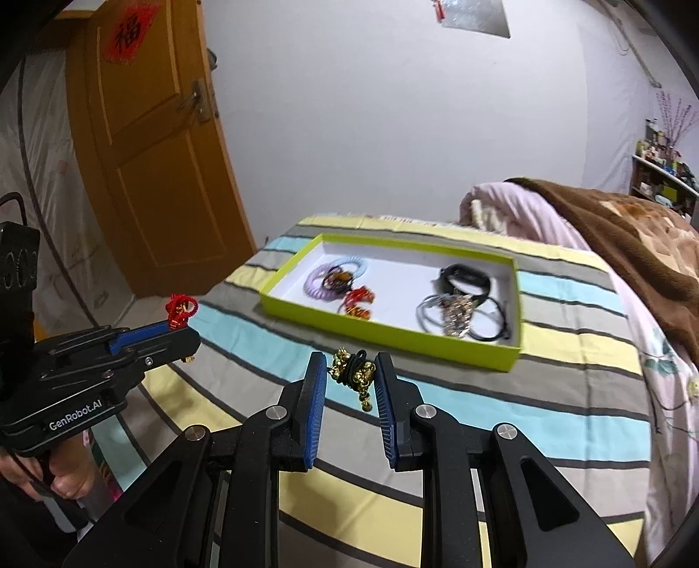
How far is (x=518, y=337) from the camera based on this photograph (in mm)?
204

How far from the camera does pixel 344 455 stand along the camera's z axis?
0.577 ft

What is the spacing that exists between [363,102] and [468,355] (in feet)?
4.018

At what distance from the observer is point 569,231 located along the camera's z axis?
0.412 metres

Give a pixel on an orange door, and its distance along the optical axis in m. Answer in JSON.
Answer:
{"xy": [149, 153], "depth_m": 0.816}

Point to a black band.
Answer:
(465, 278)

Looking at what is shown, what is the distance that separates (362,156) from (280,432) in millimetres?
1314

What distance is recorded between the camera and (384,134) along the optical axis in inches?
43.46

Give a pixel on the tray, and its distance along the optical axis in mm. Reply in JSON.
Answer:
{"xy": [393, 334], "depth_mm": 236}

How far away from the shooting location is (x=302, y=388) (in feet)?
0.288

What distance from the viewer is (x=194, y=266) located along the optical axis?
47.04 inches

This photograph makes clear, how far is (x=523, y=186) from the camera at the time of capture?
56.8 cm

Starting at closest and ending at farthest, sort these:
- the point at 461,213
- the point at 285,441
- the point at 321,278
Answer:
the point at 285,441 → the point at 321,278 → the point at 461,213

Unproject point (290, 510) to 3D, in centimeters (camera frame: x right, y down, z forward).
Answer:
(-4.1, 15.5, 14.2)

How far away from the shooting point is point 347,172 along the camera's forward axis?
122.9 centimetres

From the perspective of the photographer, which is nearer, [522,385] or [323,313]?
[522,385]

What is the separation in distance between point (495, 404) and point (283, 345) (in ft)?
0.701

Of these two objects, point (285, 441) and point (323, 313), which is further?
point (323, 313)

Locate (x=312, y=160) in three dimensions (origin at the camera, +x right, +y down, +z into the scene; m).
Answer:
(-0.171, -0.650, 1.192)

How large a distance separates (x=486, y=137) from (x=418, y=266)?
1.201 metres
